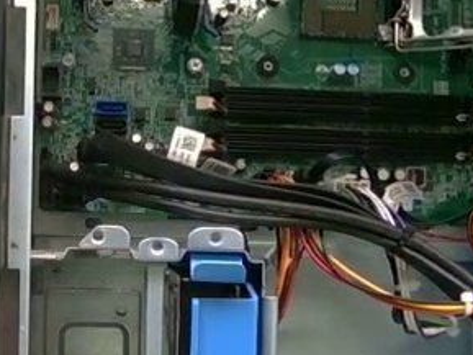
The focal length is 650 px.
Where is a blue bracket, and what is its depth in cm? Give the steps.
Pixel: (226, 323)
Opposite edges: (191, 319), (260, 318)
Size in the image = √((260 - 191)² + (319 - 318)²) = 69 px
True size ≈ 2.2 cm
Distance = focal length × true size / size in the image = 650 × 2.2 / 69 = 20.7 cm
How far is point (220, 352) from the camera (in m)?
0.20
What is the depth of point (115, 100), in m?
0.34
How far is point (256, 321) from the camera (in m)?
0.20
